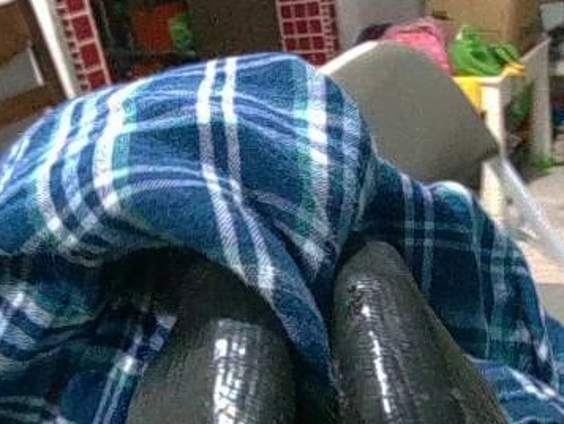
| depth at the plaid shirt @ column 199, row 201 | 7.0 centimetres |
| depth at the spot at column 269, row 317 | 6.8 centimetres |
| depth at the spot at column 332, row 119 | 8.9 centimetres |
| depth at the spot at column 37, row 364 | 9.9 centimetres |
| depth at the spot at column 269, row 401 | 6.0 centimetres |
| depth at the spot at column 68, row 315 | 9.4 centimetres |
